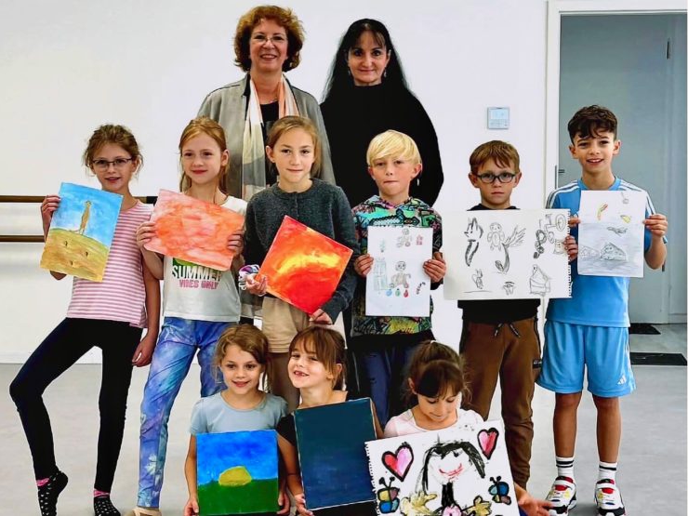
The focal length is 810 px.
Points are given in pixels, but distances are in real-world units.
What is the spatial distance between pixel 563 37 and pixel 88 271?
4931 millimetres

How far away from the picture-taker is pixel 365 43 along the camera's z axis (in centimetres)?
314

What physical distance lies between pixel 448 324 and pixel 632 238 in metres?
2.55

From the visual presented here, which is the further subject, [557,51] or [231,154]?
[557,51]

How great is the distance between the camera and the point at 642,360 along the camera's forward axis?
5.23m

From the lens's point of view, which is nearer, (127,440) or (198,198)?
(198,198)

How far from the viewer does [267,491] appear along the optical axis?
7.35 ft

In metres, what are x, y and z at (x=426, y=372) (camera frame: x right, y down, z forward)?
(0.23, 0.32, 2.24)

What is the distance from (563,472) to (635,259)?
752 mm

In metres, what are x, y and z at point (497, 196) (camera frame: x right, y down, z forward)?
(0.49, -0.20, 2.61)

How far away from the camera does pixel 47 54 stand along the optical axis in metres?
5.05

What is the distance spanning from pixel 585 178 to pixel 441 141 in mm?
2339

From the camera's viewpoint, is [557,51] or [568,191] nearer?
[568,191]

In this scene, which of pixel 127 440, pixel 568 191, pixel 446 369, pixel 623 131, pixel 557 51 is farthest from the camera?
pixel 623 131

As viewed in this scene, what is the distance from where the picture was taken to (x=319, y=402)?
7.55ft

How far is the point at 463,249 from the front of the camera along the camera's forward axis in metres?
2.57

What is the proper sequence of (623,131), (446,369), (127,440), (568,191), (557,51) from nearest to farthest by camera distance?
(446,369)
(568,191)
(127,440)
(557,51)
(623,131)

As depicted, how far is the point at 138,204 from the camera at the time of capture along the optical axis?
106 inches

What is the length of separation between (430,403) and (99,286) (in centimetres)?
111

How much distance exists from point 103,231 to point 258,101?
28.1 inches

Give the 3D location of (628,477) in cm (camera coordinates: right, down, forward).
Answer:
(107, 83, 306)

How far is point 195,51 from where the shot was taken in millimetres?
4998

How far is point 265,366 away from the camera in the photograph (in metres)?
2.39
